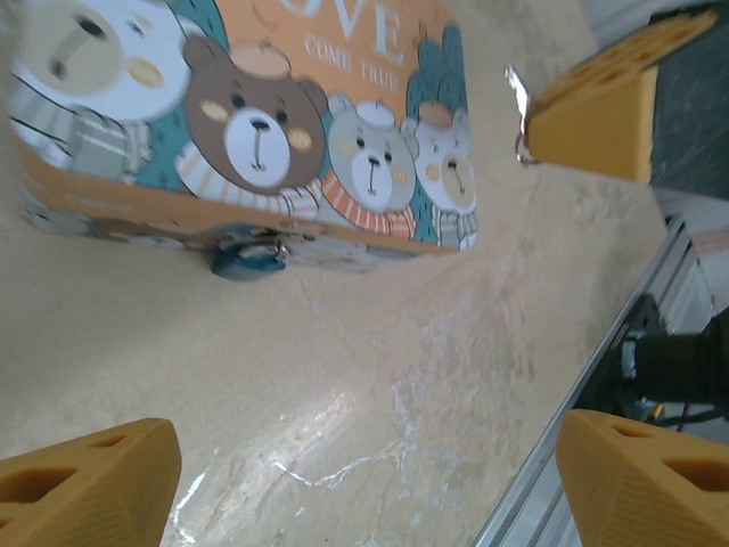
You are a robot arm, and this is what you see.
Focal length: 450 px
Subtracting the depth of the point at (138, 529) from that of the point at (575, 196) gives 35.6 centimeters.
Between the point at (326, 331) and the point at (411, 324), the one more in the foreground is the point at (326, 331).
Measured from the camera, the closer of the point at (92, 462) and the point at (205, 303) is the point at (92, 462).
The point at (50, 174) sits 11.2 centimeters from the camera.
